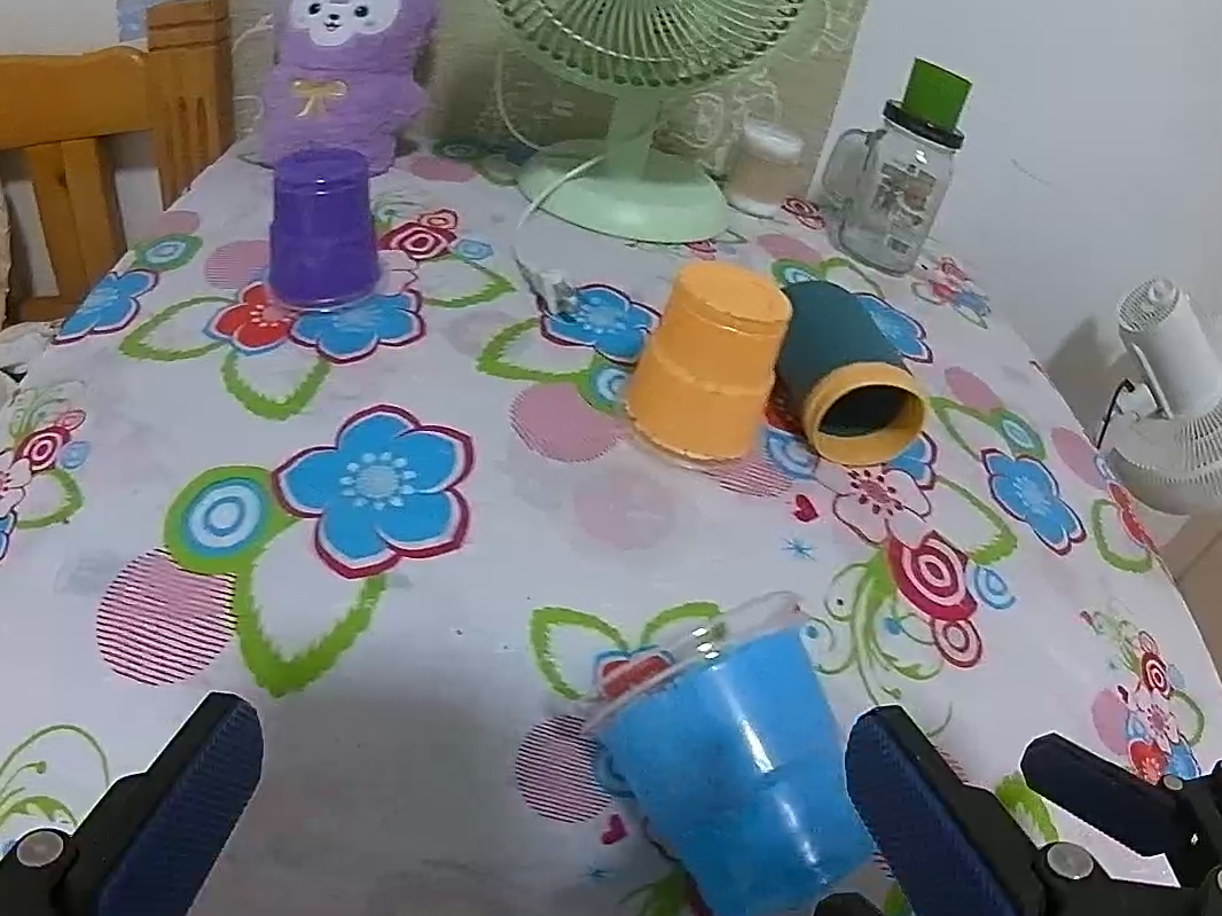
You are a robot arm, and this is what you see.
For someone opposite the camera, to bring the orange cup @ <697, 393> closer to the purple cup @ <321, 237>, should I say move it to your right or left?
Right.

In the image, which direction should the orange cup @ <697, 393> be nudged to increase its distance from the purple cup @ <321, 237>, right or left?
Right.

